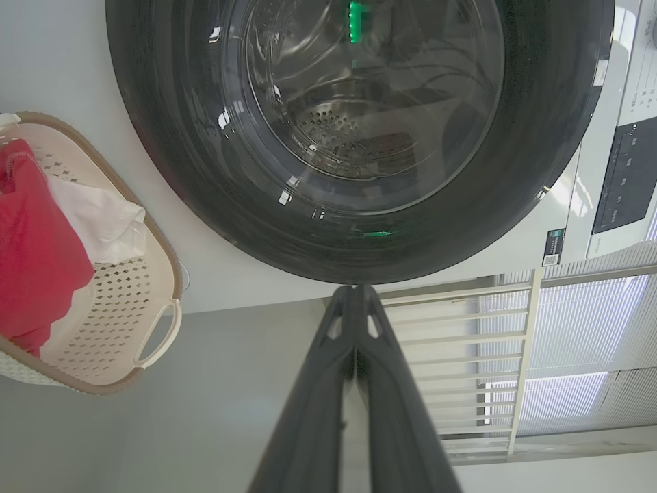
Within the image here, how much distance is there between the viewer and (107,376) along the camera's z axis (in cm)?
47.0

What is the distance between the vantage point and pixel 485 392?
208.1cm

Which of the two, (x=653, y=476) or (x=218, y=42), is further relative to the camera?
(x=653, y=476)

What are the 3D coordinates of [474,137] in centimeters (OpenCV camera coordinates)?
(18.1, -13.5, 40.1)

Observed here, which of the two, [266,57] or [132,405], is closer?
[266,57]

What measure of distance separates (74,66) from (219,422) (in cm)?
78.3

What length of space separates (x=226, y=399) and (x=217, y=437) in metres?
0.09

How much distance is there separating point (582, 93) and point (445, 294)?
1475mm

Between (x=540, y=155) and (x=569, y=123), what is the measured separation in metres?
0.04

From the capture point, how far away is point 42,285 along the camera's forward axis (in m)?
0.37

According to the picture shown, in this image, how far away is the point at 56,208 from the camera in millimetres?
408

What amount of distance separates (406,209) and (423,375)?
185.4 centimetres

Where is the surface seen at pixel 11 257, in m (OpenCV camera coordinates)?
(-0.320, 0.011, 0.346)

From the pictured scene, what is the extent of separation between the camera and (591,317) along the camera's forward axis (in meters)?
1.74

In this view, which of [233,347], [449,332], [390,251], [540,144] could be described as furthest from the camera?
[449,332]

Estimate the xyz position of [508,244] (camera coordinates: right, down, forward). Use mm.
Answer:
(256, -4, 451)

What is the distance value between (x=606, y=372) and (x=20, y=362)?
9.028ft

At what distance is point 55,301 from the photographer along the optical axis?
15.24 inches

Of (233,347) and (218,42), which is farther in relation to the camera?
(233,347)

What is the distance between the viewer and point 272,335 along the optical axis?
3.883 feet

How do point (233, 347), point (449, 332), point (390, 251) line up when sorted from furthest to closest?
point (449, 332)
point (233, 347)
point (390, 251)

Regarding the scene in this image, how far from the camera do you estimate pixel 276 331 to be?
1.23 m

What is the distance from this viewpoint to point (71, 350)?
484 millimetres
